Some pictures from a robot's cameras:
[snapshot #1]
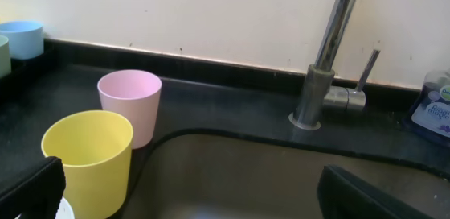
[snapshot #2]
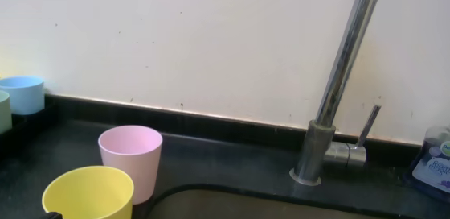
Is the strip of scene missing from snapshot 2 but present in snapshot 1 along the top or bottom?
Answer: bottom
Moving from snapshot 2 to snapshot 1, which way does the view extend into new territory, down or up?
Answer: down
